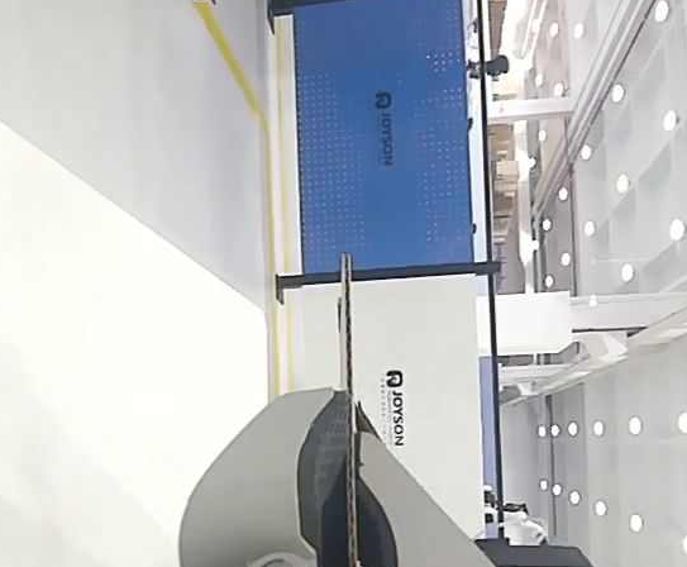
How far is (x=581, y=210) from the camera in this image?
24.051ft

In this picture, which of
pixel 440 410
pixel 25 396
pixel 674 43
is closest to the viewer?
pixel 25 396

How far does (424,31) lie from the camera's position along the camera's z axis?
3.57 m

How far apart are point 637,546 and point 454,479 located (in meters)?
4.80

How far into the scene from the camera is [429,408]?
3034mm

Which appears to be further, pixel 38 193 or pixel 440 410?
pixel 440 410

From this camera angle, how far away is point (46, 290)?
0.32 metres

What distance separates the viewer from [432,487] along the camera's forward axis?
2.93m

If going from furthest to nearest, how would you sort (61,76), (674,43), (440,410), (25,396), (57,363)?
(674,43)
(440,410)
(61,76)
(57,363)
(25,396)

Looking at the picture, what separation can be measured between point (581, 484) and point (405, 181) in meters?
5.59

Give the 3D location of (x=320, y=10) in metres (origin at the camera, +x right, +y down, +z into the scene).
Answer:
(-0.123, -1.452, 3.727)

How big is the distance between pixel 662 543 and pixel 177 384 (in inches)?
277.04

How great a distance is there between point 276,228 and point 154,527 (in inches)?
120.47

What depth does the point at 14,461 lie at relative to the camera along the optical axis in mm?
272

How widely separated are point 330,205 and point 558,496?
5652mm

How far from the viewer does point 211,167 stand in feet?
8.19

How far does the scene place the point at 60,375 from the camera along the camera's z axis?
1.047 ft

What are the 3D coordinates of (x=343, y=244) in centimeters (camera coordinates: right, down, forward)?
(0.0, -19.4, 335.2)

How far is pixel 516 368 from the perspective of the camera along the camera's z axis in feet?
23.42

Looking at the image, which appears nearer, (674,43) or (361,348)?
(361,348)

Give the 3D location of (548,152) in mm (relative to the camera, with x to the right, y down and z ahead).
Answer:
(2347, -1468, 7444)

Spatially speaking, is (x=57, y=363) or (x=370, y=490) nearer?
(x=370, y=490)

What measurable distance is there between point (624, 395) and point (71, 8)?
22.814 feet
